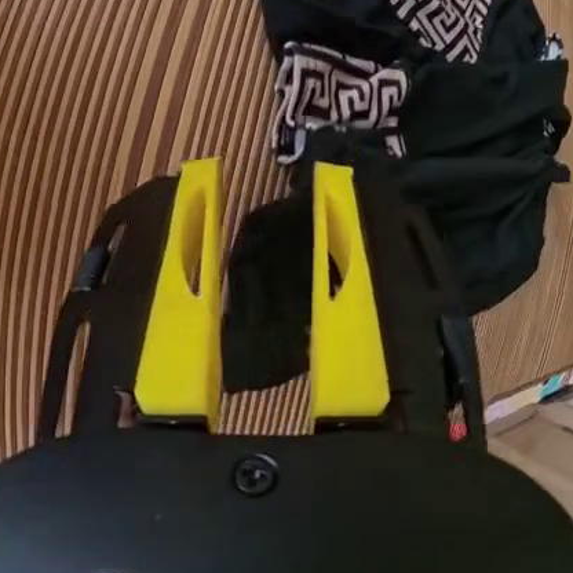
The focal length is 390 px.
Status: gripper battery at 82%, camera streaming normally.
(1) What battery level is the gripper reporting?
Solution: The gripper's battery is reported at 82%.
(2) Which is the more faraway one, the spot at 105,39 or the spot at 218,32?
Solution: the spot at 218,32
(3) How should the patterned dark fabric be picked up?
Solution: Pinch a loose fold gently and lift it slowly so the cloth doesn't snag.
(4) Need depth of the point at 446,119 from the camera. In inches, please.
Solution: 12.6 inches
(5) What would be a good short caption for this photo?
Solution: Gripper above rumpled black clothing
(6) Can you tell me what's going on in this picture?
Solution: A black gripper with two yellow fingers is held over a striped brown surface where dark fabric with a light Greek key pattern lies crumpled.
